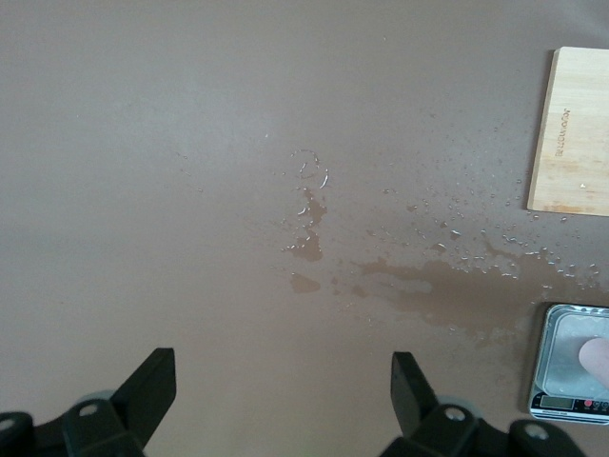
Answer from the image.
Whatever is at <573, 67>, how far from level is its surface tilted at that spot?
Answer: around 4 degrees
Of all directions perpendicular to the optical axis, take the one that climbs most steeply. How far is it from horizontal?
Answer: around 9 degrees
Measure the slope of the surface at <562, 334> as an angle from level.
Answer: around 3 degrees
